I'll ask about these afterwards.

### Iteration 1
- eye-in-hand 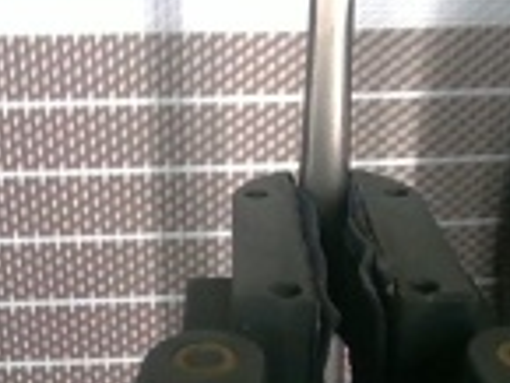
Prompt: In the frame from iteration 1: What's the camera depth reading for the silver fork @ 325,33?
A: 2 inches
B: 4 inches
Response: B


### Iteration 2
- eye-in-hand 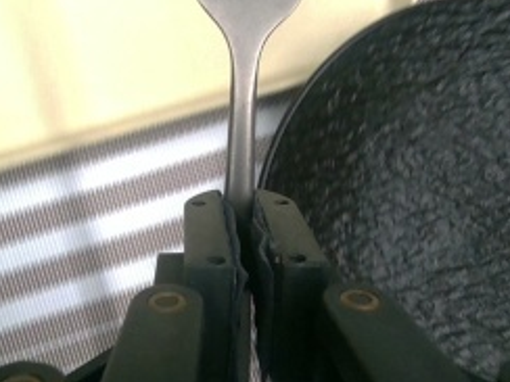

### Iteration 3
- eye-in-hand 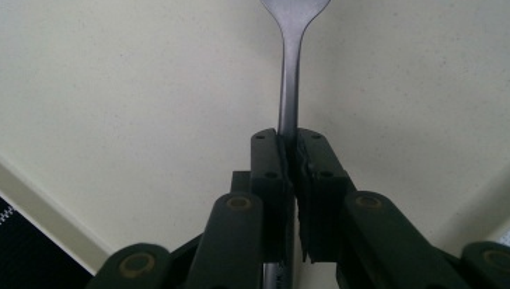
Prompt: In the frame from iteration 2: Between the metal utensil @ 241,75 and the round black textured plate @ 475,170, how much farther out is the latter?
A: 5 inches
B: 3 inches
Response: A


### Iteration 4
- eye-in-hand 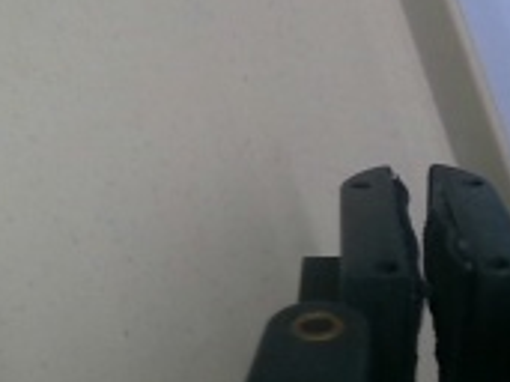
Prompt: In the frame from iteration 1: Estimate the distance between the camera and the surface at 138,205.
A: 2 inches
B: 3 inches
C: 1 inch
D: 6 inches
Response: D

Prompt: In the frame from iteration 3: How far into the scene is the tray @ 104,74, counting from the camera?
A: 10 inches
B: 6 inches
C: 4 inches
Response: B

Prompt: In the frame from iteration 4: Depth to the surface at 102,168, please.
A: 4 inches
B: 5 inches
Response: B

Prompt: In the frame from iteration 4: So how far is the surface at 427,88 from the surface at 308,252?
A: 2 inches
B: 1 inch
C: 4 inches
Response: A

